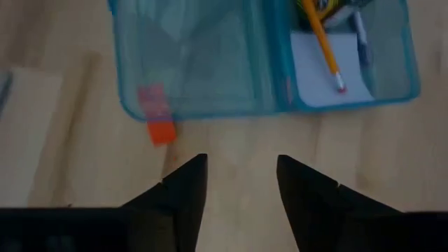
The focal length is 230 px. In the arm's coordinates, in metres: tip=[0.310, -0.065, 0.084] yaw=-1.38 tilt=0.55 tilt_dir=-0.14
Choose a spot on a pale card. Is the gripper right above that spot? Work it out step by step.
Pale card: pixel (27, 125)
Spot straight below the gripper: (217, 167)
Offset right in the picture ≈ -0.150 m
Offset up in the picture ≈ 0.032 m
Picture right, in the arm's axes = (cos(yaw), sin(yaw)) = (cos(-1.38), sin(-1.38)) = (0.190, -0.982)
Picture up, in the arm's axes = (-sin(yaw), cos(yaw)) = (0.982, 0.190)
Move = offset right × picture right + offset up × picture up = -0.150 × (0.190, -0.982) + 0.032 × (0.982, 0.190) = (0.003, 0.153) m
New position = tip + move = (0.310, -0.065) + (0.003, 0.153) = (0.313, 0.088) m
Distance to move = √(0.003² + 0.153²) = 0.153 m
Lined up (within 0.02 m)? 0.153 ≥ 0.02, so no
